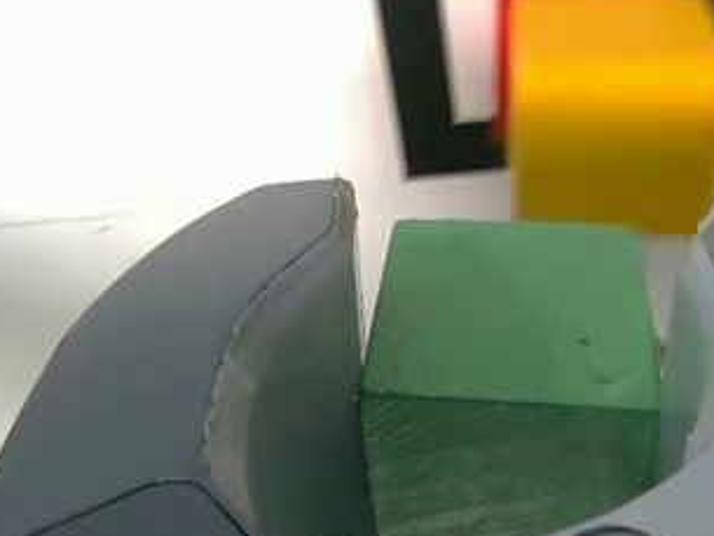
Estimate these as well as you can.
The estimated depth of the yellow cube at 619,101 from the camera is 7 inches.
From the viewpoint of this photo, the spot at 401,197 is 11 inches away.
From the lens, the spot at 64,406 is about 3 inches away.
